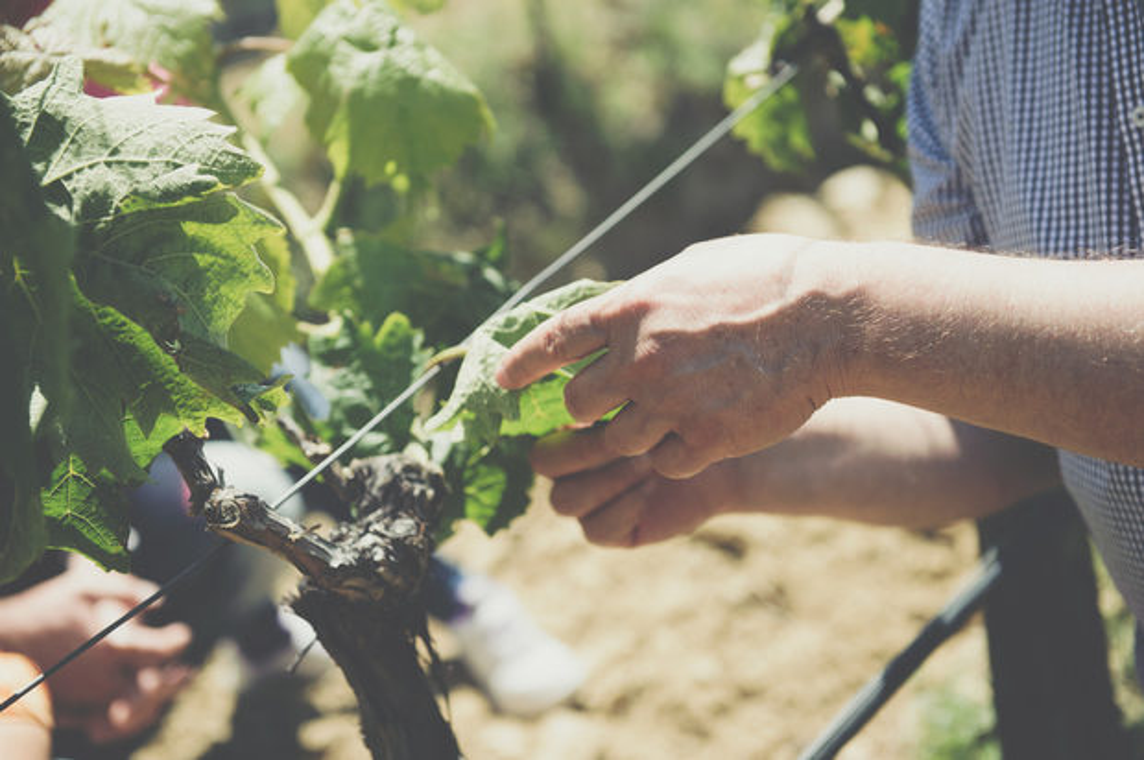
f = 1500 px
From this photo, how wide is the white sneaker at (512, 652)?
Answer:
0.10 m
will need to grip the green leaf at (122, 148), how wide is it
Answer:
0.11 m
Estimate depth: the green leaf at (122, 148).
Answer:
0.80 m
Quick one: depth of the white sneaker at (512, 652)?
Answer:
1.82 m
